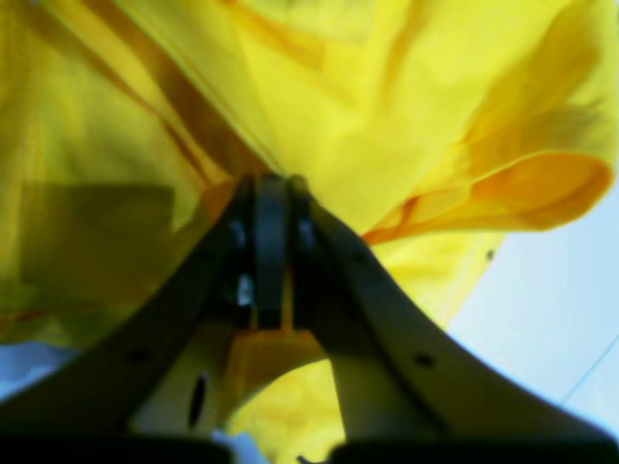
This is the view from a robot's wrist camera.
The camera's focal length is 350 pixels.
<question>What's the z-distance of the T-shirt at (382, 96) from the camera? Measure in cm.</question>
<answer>About 14.5 centimeters.</answer>
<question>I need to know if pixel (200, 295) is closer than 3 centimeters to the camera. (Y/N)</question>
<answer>N</answer>
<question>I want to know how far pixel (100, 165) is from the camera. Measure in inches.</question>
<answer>4.6 inches, roughly.</answer>
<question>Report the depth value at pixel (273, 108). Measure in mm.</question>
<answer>Looks like 135 millimeters.</answer>
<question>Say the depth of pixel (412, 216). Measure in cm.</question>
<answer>Close to 16.0 centimeters.</answer>
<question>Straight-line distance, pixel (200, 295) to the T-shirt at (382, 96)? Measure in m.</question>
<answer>Just about 0.113 meters.</answer>
